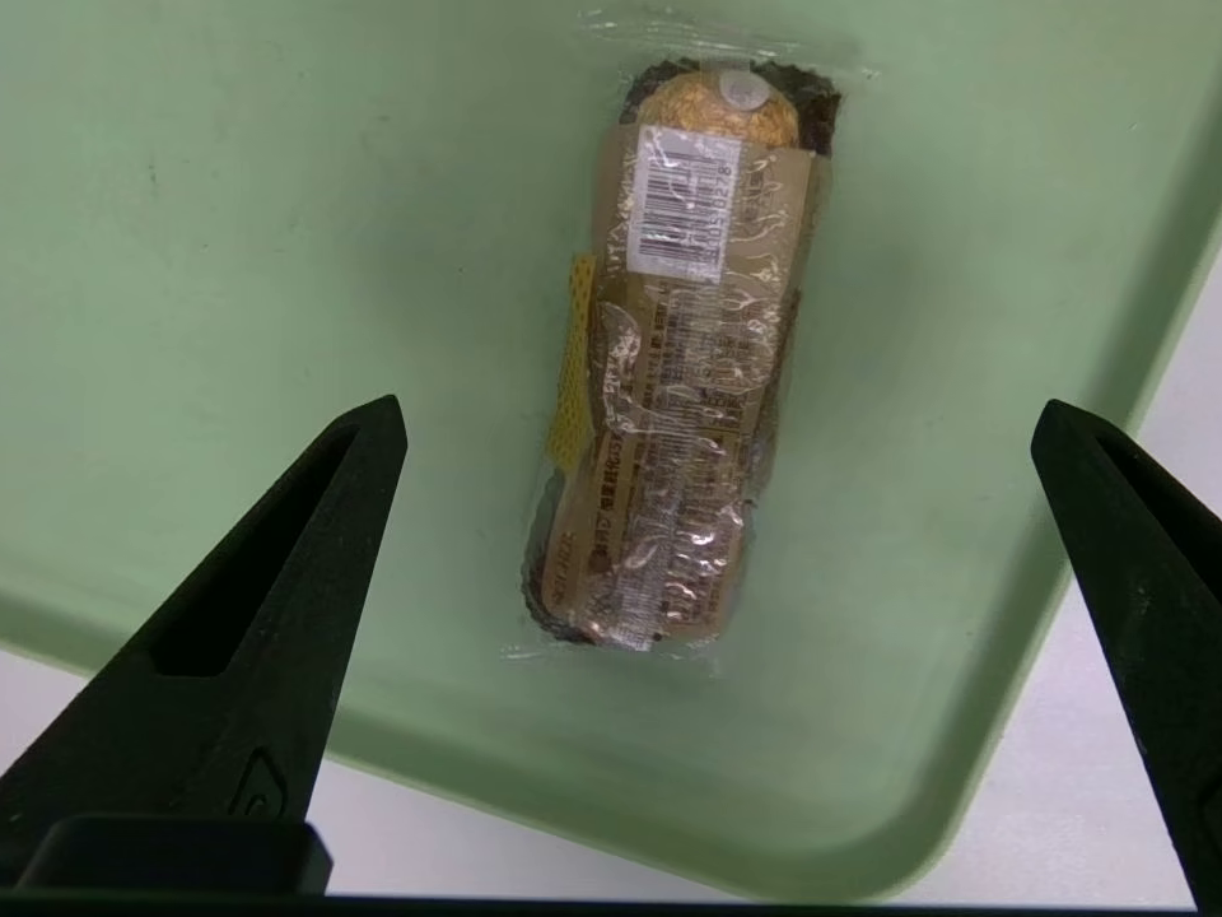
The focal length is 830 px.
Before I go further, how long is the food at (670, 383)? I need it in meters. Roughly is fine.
It measures roughly 0.11 m.
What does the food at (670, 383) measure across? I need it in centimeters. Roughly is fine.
Close to 4 cm.
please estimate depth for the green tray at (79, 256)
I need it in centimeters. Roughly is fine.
Its depth is about 20 cm.
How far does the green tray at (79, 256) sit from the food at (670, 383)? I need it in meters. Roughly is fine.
Close to 0.15 m.
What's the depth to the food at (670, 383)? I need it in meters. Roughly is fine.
0.15 m, roughly.
